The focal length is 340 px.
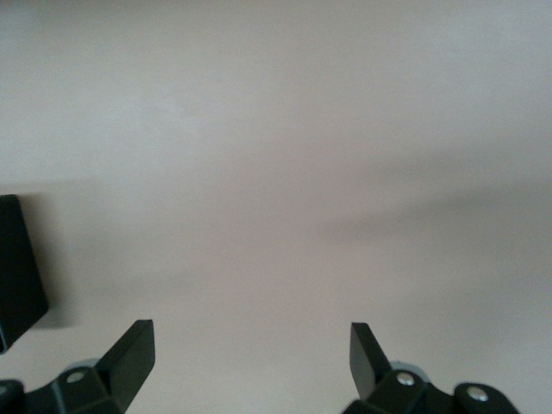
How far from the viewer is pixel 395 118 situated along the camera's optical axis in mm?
488

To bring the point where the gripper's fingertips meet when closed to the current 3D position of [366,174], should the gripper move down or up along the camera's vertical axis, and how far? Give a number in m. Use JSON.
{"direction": "up", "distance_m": 0.111}

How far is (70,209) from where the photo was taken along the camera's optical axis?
554mm

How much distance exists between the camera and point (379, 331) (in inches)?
22.39

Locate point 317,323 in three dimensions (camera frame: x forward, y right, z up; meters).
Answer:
(0.573, 0.068, -0.197)

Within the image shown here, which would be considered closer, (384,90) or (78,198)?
(384,90)

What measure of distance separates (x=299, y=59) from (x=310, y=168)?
6.25 inches

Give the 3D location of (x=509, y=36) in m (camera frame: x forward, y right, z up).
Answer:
(0.454, 0.317, 0.236)

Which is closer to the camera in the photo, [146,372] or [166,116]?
[146,372]

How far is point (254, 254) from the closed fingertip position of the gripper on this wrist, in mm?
389

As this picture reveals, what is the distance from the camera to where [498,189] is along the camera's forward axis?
1.645ft

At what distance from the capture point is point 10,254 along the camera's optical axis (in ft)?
1.74

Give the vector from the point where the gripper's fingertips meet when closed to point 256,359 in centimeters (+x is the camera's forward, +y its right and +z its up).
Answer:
(43.4, -2.8, -21.1)

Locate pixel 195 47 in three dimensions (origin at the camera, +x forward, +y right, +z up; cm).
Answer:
(48.4, -12.1, 23.4)

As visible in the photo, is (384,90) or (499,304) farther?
(499,304)

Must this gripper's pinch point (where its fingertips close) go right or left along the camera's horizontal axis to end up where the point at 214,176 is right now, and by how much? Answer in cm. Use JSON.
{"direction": "left", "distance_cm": 9.0}

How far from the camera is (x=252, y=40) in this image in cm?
47.6

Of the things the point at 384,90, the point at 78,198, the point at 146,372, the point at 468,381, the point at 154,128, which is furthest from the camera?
the point at 468,381

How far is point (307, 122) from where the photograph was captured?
498 mm

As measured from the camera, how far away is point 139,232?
1.825 feet

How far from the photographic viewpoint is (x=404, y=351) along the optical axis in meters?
0.57

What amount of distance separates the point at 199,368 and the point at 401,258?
16.19 inches

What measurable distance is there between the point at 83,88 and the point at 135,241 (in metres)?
0.25

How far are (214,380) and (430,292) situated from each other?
41.7 cm

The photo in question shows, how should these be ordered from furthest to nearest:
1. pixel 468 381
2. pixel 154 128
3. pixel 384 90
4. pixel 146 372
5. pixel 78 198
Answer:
pixel 468 381 → pixel 78 198 → pixel 154 128 → pixel 384 90 → pixel 146 372

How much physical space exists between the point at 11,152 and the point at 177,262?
1.056 feet

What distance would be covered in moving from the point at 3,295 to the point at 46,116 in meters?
0.29
